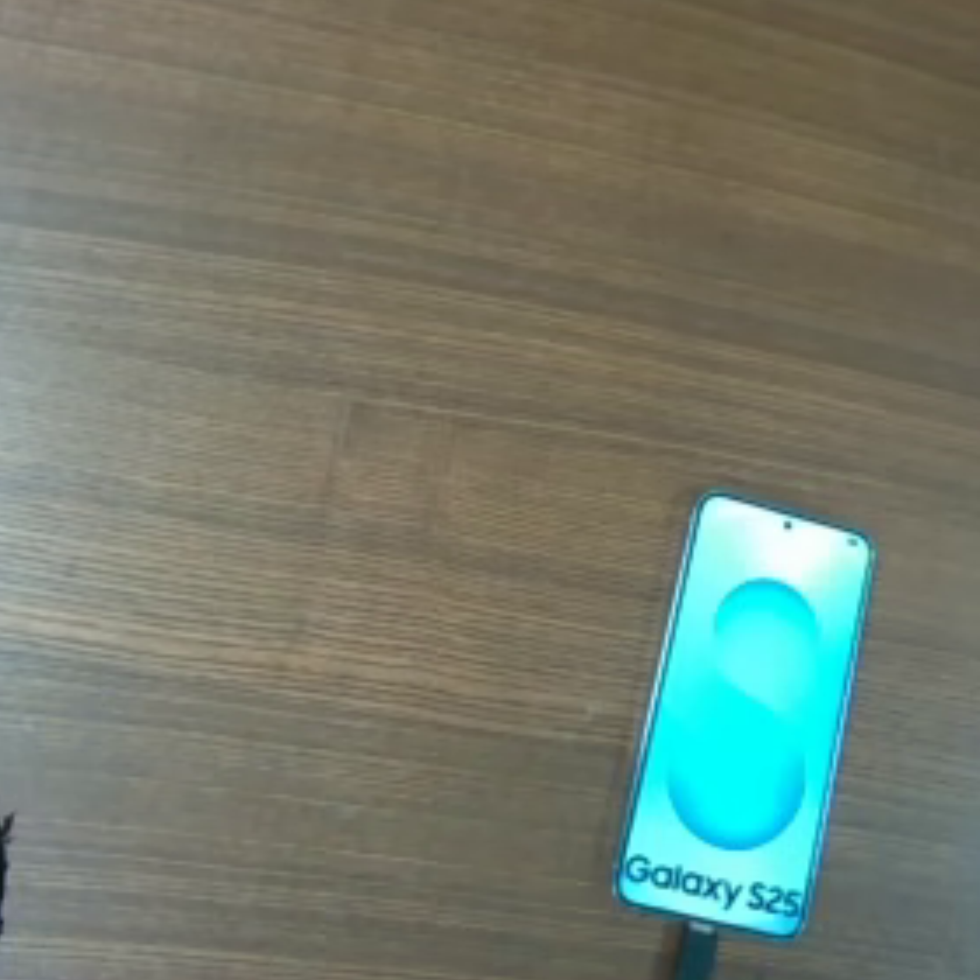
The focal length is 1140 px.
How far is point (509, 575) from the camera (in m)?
0.402
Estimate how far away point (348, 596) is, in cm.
39.0
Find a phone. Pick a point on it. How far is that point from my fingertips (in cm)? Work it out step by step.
Where the fingertips would meet: at (540, 834), depth ≈ 9.5 cm
Phone: at (771, 589), depth ≈ 41.3 cm
Forward = object depth − fingertip depth = 41.3 − 9.5 = 31.8 cm
Right of the fingertips ≈ 8.1 cm
Down from the fingertips ≈ 2.3 cm
Total distance = √(forward² + right² + down²) = √(31.8² + 8.1² + 2.3²) = 32.9 cm
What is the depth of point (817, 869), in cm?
40.4
